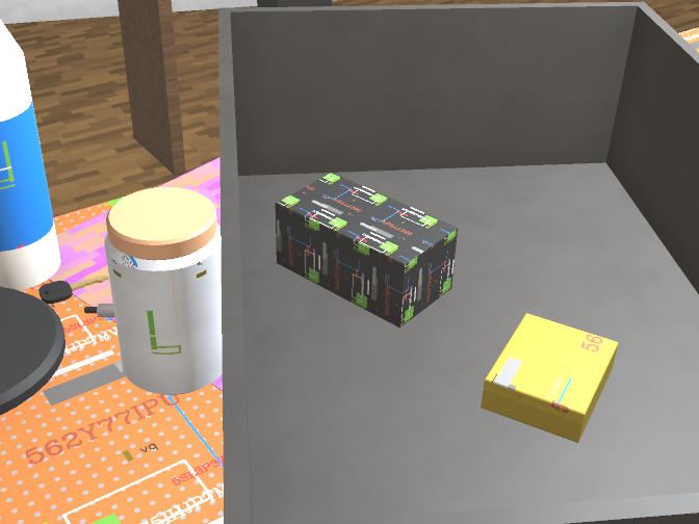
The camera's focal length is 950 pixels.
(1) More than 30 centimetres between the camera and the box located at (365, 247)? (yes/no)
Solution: Yes.
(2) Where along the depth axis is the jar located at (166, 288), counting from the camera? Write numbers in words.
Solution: Sixty-two centimetres.
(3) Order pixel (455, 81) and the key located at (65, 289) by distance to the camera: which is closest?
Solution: The key located at (65, 289).
